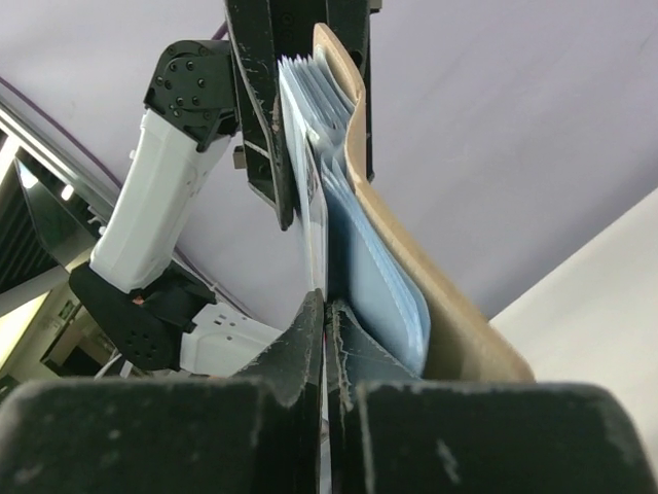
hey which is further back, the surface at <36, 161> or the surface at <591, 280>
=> surface at <36, 161>
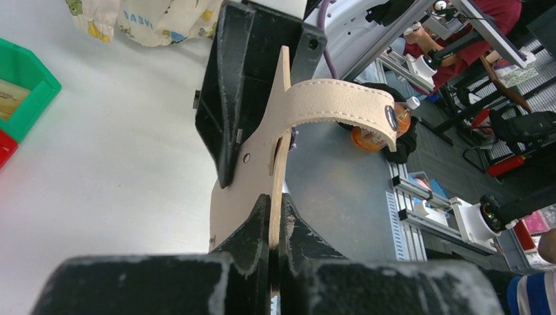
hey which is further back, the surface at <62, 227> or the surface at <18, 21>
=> surface at <18, 21>
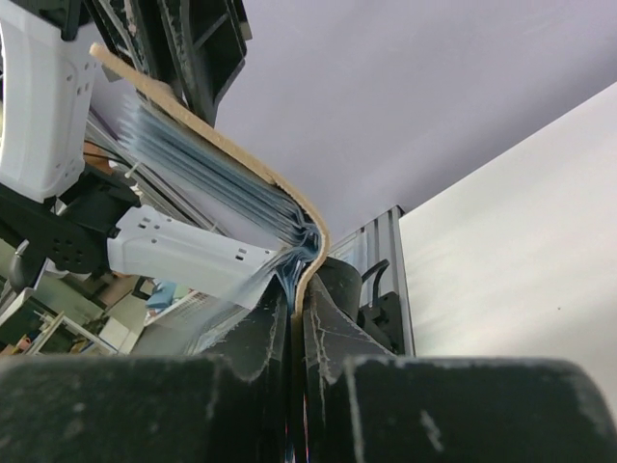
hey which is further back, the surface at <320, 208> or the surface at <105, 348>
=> surface at <105, 348>
